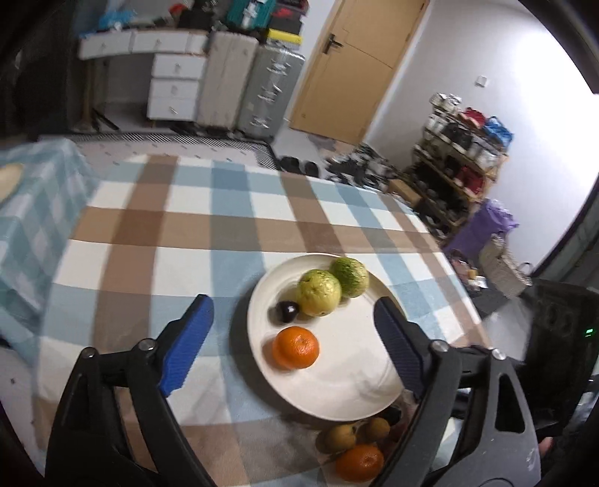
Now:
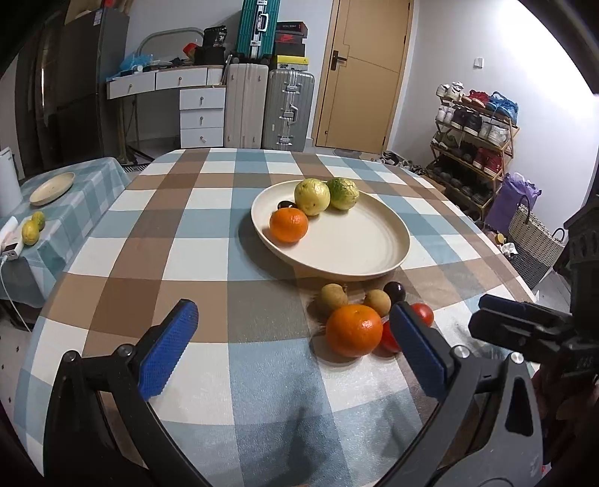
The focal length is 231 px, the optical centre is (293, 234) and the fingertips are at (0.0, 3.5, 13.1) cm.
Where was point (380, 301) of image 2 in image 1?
[382, 432]
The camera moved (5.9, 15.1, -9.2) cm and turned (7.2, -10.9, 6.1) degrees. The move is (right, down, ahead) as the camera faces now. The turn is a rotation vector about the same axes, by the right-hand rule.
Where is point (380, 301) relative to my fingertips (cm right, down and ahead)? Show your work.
In image 1: (382, 432)
Lens distortion: too large to triangulate
Estimated depth ≈ 20.6 cm
Right of the camera ≈ 8.5 cm
Down from the camera ≈ 6.4 cm
From the fingertips = (right, down, depth) - fingertips = (8.5, 6.4, 20.6) - (0.0, 3.5, 13.1) = (8.5, 2.9, 7.5) cm
Between the fingers? no
